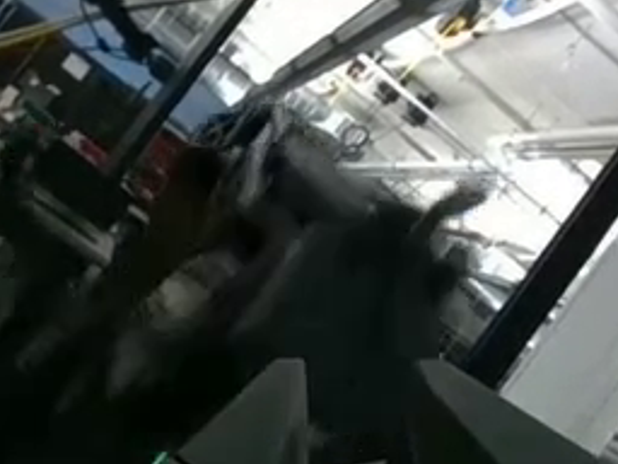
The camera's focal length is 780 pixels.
**Question:** The point at column 508, row 136 vs the point at column 61, row 315, which is nearer the lens?
**Answer:** the point at column 61, row 315

**Question:** Calculate the distance from the point at column 508, row 136 to the point at column 433, row 238.
**Answer:** 4982 millimeters

**Question:** the depth at the point at column 365, row 300?
**Answer:** 206 millimeters

